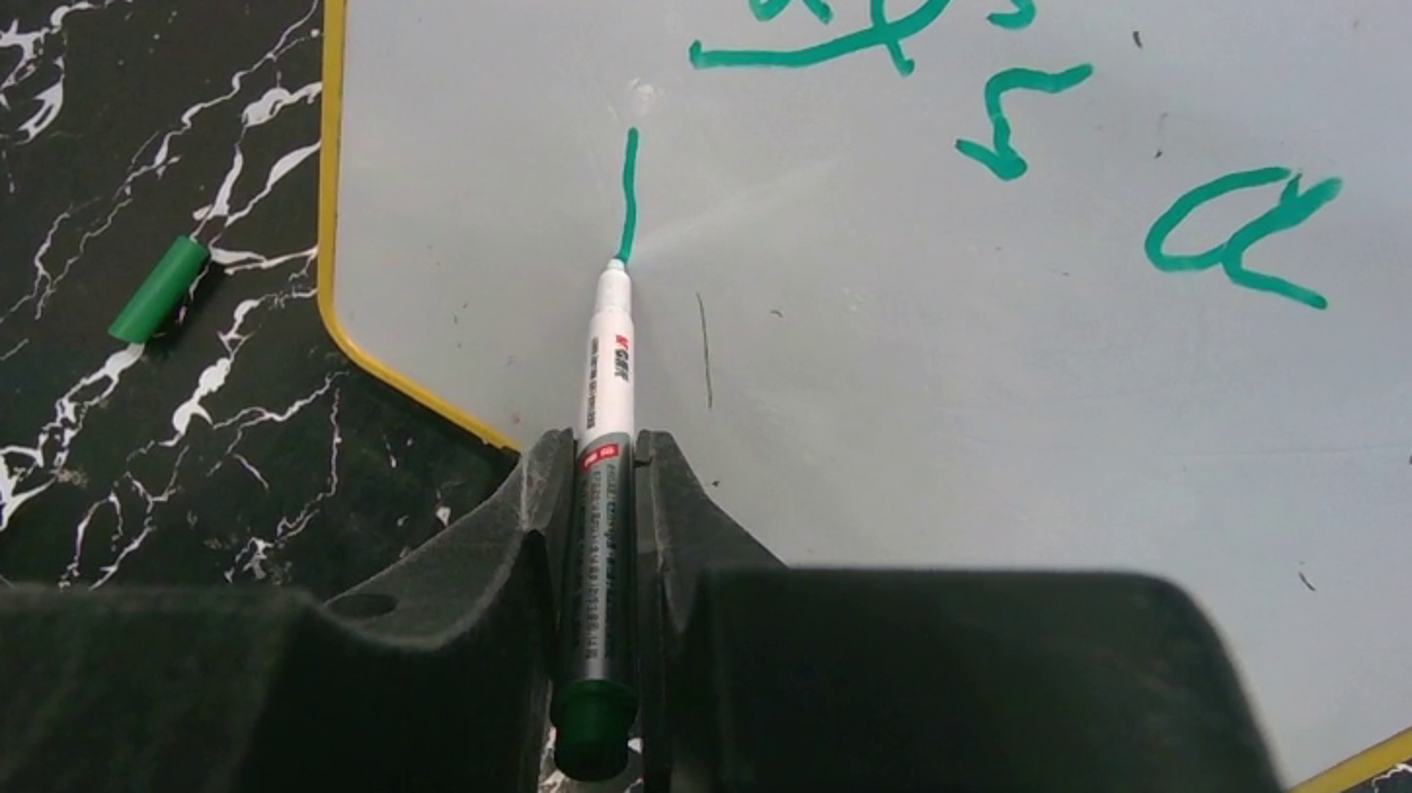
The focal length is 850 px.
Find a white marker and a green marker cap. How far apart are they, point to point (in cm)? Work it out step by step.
White marker: pixel (593, 702), depth ≈ 9.7 cm
Green marker cap: pixel (156, 299), depth ≈ 29.2 cm
Gap in the image plane ≈ 17.5 cm
Depth gap = 29.2 − 9.7 = 19.5 cm
Straight-line distance = √(gap in the image plane² + depth gap²) = √(17.5² + 19.5²) = 26.2 cm
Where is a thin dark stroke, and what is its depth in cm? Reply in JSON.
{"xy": [697, 293], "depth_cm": 19.8}
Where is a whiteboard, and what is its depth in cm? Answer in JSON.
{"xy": [1063, 347], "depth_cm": 16.6}
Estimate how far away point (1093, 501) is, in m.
0.181
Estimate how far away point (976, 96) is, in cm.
14.9
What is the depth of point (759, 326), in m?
0.196
